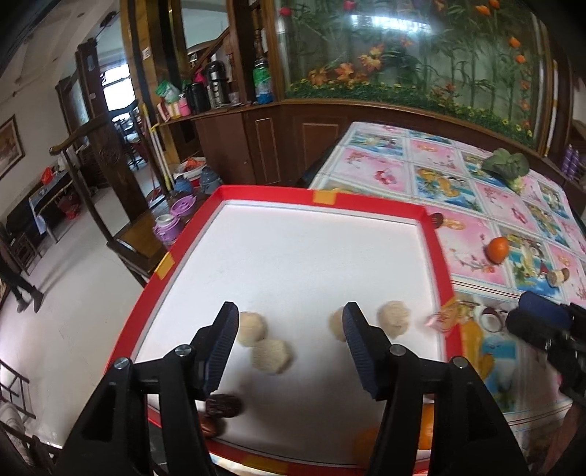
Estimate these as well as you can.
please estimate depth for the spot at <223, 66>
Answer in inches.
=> 48.8 inches
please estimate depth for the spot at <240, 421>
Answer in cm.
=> 11.9 centimeters
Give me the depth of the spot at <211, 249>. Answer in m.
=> 0.235 meters
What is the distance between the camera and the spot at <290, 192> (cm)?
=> 26.6 centimeters
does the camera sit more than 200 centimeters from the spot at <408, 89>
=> Nope
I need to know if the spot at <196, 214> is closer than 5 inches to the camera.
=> Nope
